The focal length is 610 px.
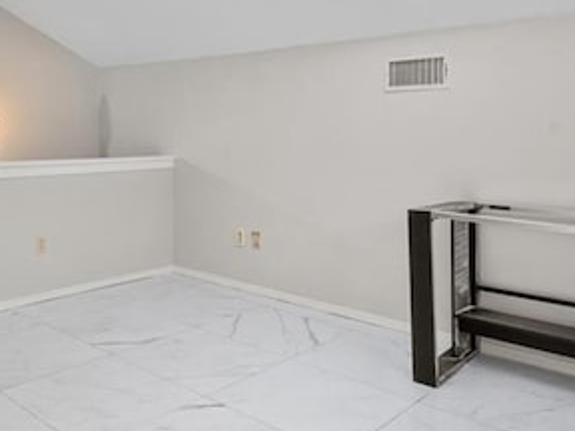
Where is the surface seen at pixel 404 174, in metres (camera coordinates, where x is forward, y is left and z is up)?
(3.77, -0.64, 0.25)

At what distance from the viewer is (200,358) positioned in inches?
127

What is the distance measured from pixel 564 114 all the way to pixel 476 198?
59 centimetres

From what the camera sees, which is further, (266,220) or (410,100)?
(266,220)

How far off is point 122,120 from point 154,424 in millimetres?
3306

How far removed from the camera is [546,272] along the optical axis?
3.39 meters

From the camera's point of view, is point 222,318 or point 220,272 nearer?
point 222,318

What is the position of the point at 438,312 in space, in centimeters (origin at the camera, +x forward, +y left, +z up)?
(370, -78, -51)

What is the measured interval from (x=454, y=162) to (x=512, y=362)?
1045mm

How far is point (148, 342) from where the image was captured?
3.39 m

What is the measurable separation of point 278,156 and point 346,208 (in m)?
0.61

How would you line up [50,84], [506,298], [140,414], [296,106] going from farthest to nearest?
[50,84]
[296,106]
[506,298]
[140,414]

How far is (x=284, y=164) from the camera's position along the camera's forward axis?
4.25 meters

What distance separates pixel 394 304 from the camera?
3851 mm

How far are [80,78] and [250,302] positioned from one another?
8.57 ft

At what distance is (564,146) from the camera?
328cm

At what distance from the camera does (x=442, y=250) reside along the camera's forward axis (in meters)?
3.65

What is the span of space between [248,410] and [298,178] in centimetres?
186

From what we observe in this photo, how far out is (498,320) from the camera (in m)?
3.23

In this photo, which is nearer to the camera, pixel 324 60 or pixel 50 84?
pixel 324 60

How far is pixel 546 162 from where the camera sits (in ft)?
11.0

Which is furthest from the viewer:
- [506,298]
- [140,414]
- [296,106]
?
[296,106]

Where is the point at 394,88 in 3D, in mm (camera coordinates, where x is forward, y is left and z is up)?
(3736, -599, 755)
